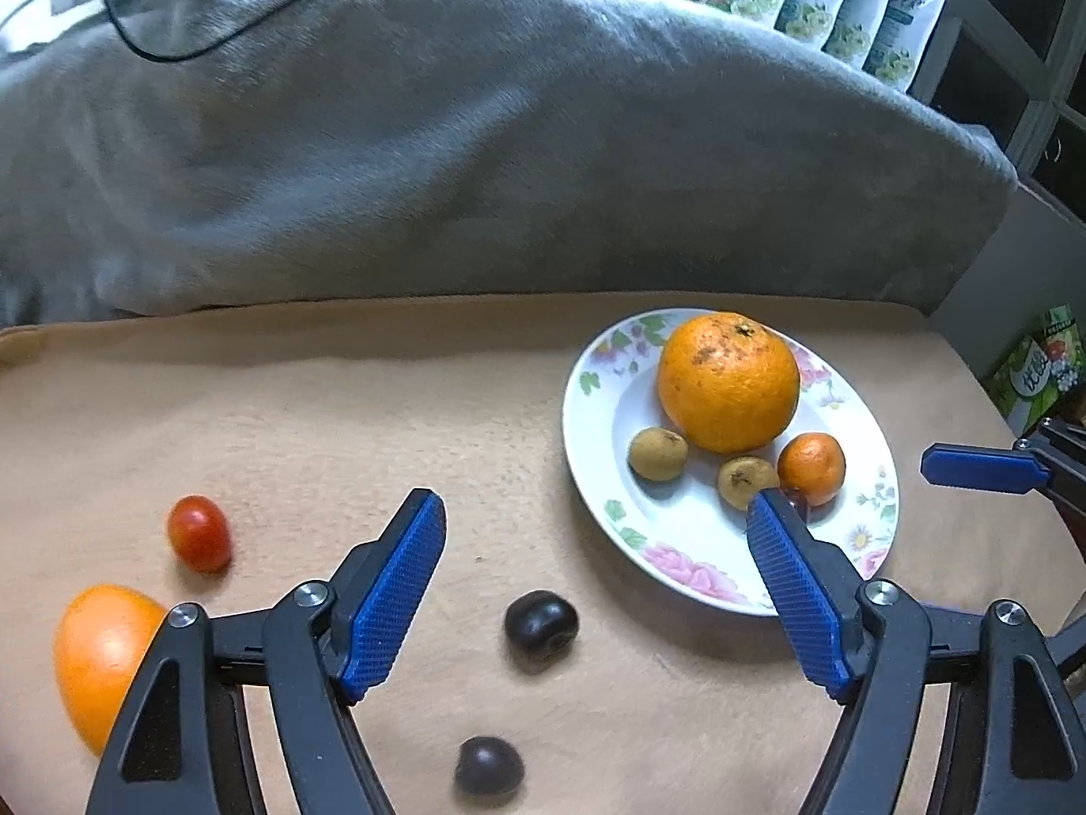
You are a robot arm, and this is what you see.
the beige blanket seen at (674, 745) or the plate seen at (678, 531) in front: the beige blanket
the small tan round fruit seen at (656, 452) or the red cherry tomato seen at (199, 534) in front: the red cherry tomato
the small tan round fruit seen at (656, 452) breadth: 1.1 in
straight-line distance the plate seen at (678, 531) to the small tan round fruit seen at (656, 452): 1.5 in
